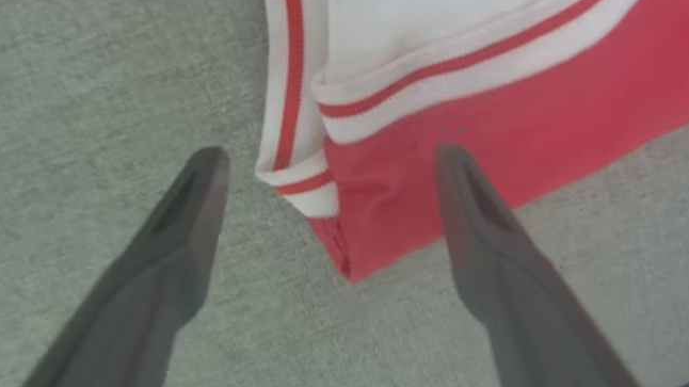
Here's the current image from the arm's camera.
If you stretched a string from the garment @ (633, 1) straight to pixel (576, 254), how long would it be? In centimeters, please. Looks like 8.0 cm.
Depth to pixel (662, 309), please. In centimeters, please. 18.2 cm from the camera.
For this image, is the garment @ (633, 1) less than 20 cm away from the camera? yes
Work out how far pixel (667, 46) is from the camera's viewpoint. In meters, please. Around 0.132 m.
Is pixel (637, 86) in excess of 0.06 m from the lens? yes
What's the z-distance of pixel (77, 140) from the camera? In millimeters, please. About 126 mm from the camera.
